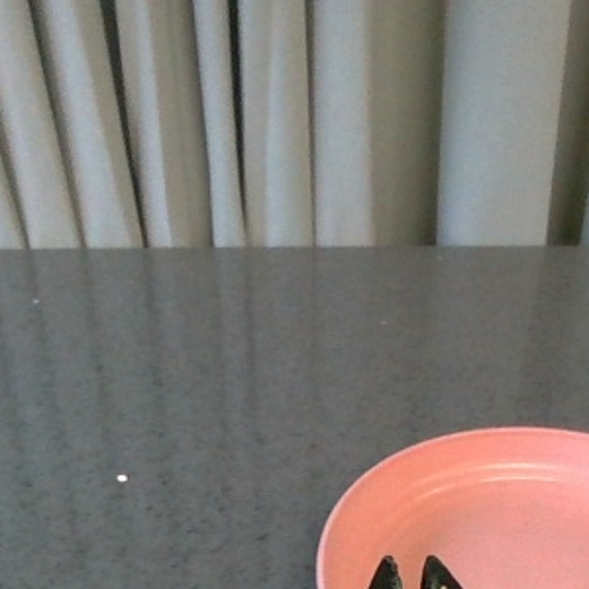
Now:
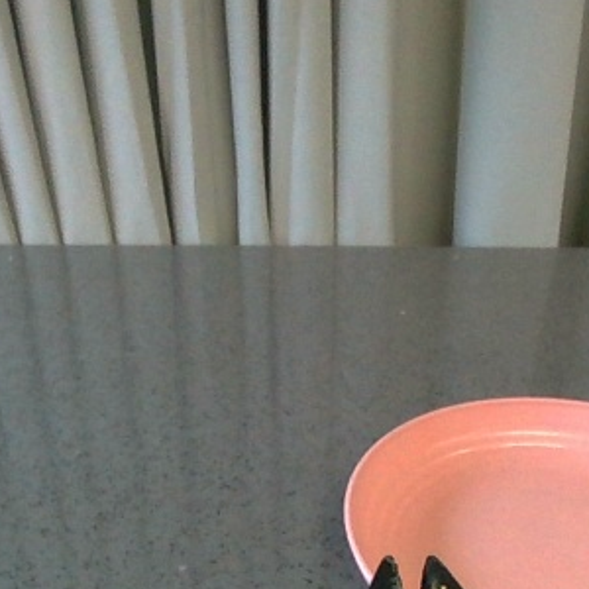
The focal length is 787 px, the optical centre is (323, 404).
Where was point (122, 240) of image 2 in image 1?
[91, 243]
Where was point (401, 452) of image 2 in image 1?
[379, 493]
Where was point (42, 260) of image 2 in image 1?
[6, 266]
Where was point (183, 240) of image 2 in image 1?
[155, 242]
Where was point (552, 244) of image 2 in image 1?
[540, 242]
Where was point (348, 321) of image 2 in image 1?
[327, 333]
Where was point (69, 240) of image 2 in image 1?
[35, 244]
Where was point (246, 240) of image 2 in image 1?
[221, 242]
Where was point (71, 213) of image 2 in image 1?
[36, 215]
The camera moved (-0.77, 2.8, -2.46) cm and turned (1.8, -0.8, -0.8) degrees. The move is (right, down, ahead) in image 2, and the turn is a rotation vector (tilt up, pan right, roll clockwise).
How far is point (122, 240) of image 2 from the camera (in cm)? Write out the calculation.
Match in image 1: (91, 243)
Lens distortion: small
Without the rotation = (91, 243) rotated by (-1.8, 0.8, 0.8) degrees = (106, 266)
Parallax in y = 266 - 240 = 26 px
Pixels from centre = 266 - 404 = -138 px
Depth = (focal length * move down - pixels from centre * move ahead) / parallax = (787 * 2.8 - (-138) * (-2.46)) / 26 = (2203.6 - 339.48) / 26 = 1864.12 / 26 = 71.7 cm
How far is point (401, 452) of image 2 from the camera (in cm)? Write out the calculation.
Match in image 1: (379, 493)
Lens distortion: small
Without the rotation = (379, 493) rotated by (-1.8, 0.8, 0.8) degrees = (389, 519)
Parallax in y = 519 - 452 = 67 px
Pixels from centre = 519 - 404 = 115 px
Depth = (focal length * move down - pixels from centre * move ahead) / parallax = (787 * 2.8 - 115 * (-2.46)) / 67 = (2203.6 - (-282.9)) / 67 = 2486.5 / 67 = 37.1 cm
